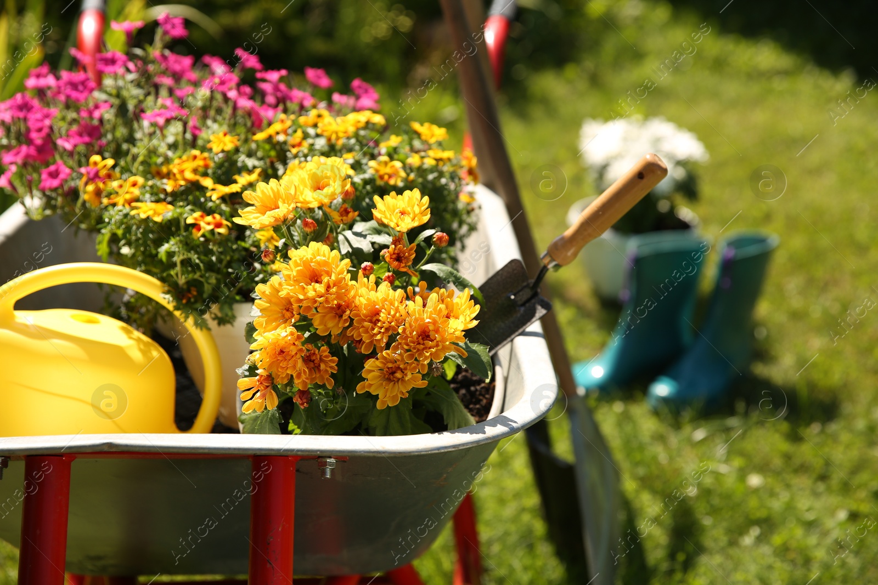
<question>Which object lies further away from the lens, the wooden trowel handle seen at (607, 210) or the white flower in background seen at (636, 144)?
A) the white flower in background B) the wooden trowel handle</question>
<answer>A</answer>
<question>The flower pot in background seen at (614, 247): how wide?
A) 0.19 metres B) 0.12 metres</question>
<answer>A</answer>
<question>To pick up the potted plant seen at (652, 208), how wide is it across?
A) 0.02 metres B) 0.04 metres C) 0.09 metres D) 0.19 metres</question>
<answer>D</answer>
